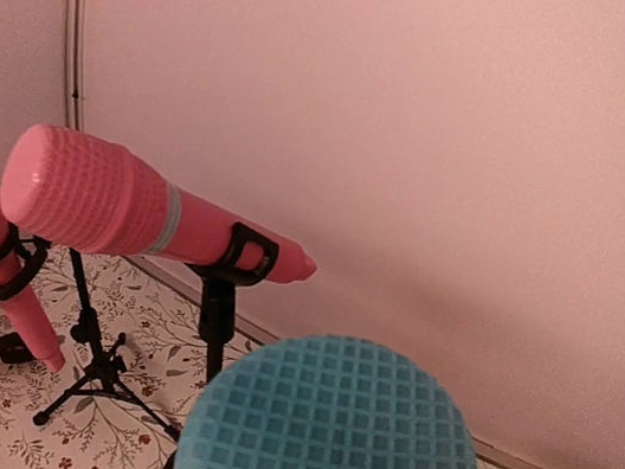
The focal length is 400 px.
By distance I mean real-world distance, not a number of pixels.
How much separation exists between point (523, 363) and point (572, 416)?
0.119 m

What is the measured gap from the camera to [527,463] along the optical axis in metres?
0.478

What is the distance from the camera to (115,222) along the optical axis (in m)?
0.132

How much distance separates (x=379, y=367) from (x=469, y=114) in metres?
0.357

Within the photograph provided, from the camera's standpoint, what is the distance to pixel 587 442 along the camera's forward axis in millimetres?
424

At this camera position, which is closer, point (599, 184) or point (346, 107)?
point (599, 184)

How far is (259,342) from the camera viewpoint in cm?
59.9

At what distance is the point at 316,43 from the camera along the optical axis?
1.363 ft

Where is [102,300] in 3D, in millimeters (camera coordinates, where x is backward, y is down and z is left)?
(-600, 108, 347)

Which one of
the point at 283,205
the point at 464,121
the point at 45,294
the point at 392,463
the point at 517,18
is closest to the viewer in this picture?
the point at 392,463

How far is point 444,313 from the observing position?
1.536 feet

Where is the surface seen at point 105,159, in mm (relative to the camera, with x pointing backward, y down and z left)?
(-127, -27, 72)

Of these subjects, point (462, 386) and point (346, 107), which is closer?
point (346, 107)

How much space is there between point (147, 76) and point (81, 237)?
52.3 cm

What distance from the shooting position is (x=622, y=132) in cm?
29.7

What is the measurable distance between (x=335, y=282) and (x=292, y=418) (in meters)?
0.469

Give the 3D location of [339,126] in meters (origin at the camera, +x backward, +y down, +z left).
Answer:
(-0.444, -0.122, -0.030)

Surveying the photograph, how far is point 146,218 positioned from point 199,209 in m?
0.039

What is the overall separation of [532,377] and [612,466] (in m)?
0.233

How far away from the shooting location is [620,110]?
291 millimetres

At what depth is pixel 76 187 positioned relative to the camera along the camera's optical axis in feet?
0.381

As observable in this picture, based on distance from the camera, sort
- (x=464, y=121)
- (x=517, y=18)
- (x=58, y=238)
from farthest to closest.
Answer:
(x=464, y=121), (x=517, y=18), (x=58, y=238)

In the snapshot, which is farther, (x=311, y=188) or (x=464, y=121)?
(x=311, y=188)
